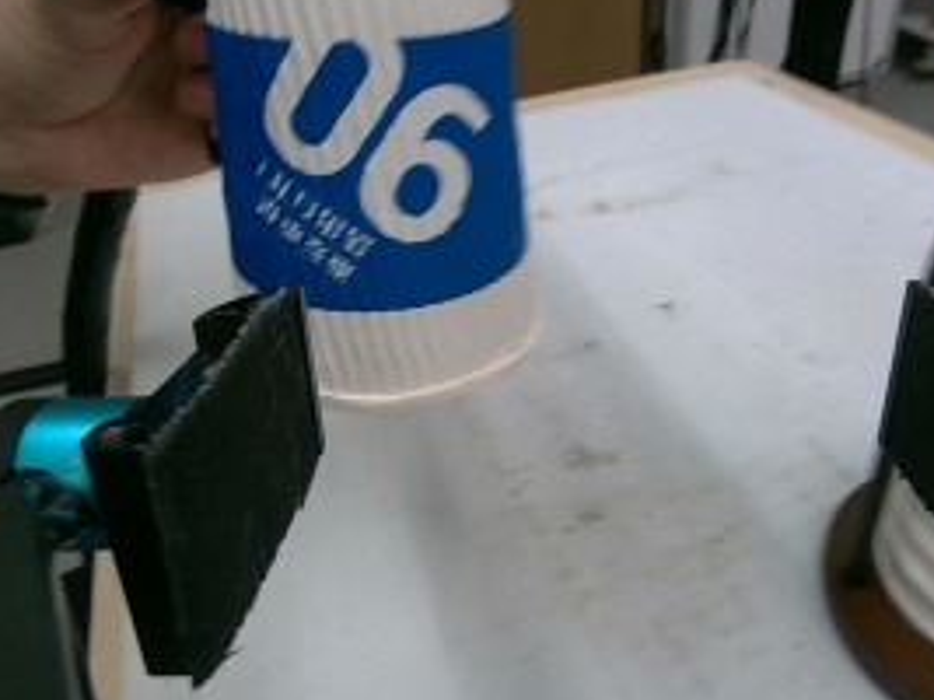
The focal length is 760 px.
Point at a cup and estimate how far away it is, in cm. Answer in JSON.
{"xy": [358, 36], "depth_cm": 13.1}
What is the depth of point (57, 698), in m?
0.047
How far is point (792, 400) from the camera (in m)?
0.327
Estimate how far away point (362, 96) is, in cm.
13.6
